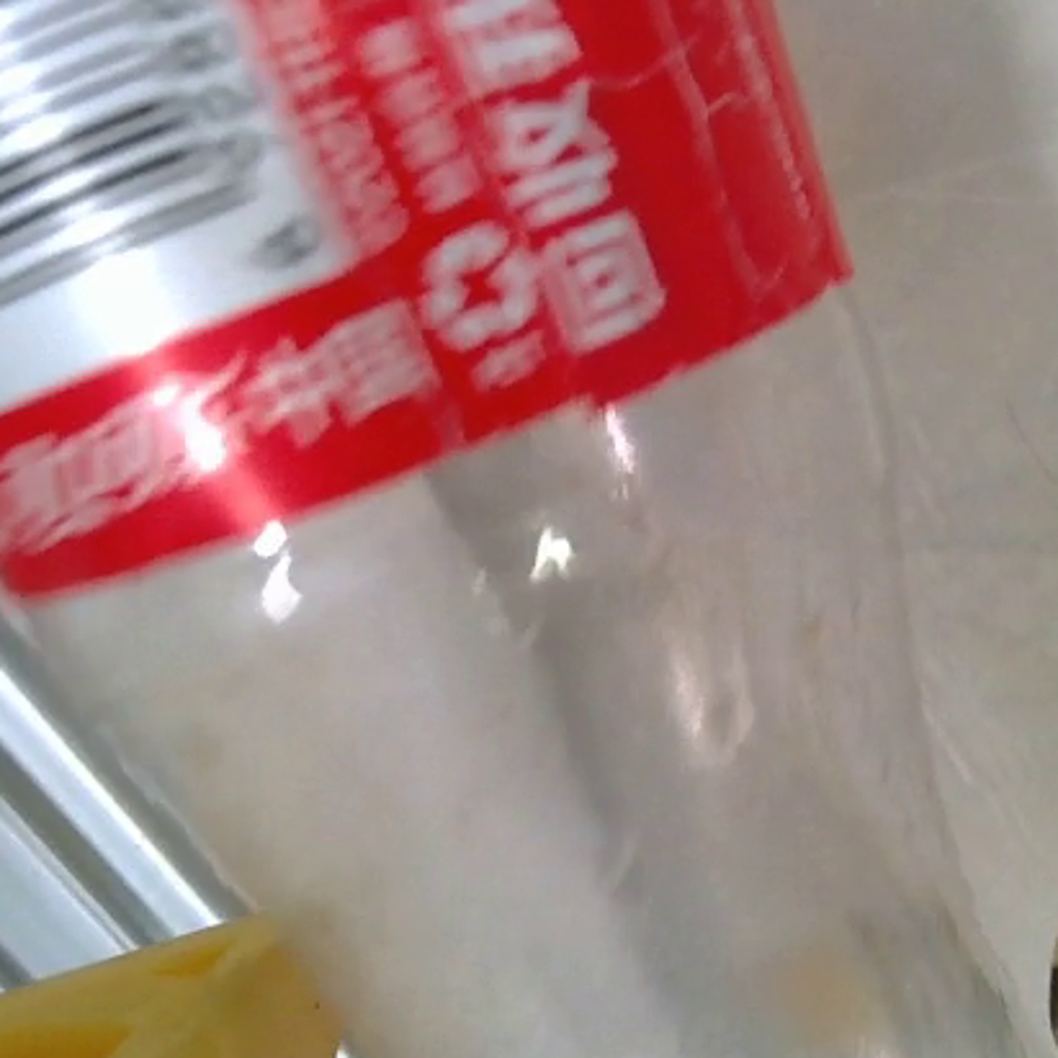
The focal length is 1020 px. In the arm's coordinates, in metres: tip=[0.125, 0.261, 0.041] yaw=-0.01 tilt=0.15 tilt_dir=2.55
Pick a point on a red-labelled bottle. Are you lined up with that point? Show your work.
Red-labelled bottle: pixel (382, 346)
Going straight down, the gripper lands at: (722, 783)
Offset right in the image: about -0.015 m
Offset up in the image: about 0.058 m
Image right, in the arm's axes = (cos(yaw), sin(yaw)) = (cos(-0.01), sin(-0.01)) = (1.000, -0.010)
Image up, in the arm's axes = (-sin(yaw), cos(yaw)) = (0.010, 1.000)
Move = offset right * image right + offset up * image up = -0.015 * (1.000, -0.010) + 0.058 * (0.010, 1.000) = (-0.014, 0.058) m
Goal = tip + move = (0.125, 0.261) + (-0.014, 0.058) = (0.111, 0.319) m
Distance to move = sqrt((-0.014)^2 + 0.058^2) = 0.060 m
Lined up (within 0.02 m)? 0.060 >= 0.02, so no
